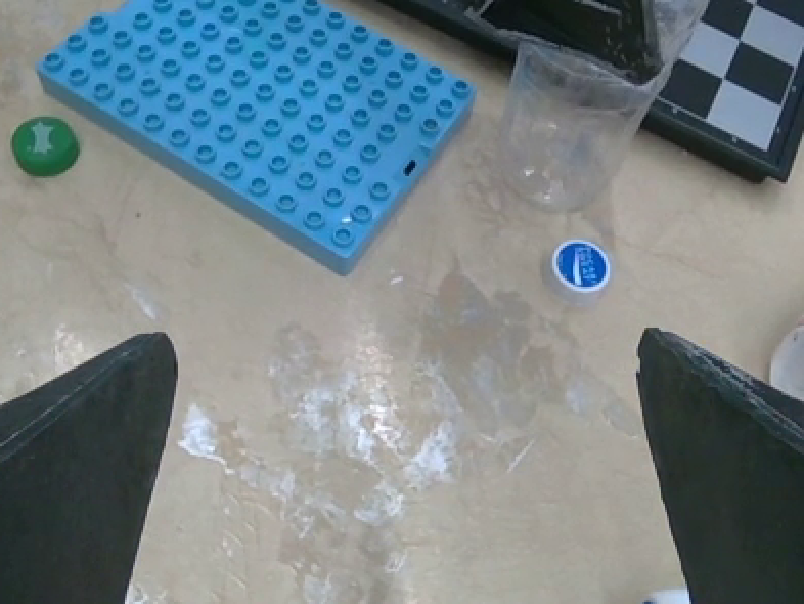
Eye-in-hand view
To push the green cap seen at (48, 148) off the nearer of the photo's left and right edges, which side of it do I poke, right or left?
Right
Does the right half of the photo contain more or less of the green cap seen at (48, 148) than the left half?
Less
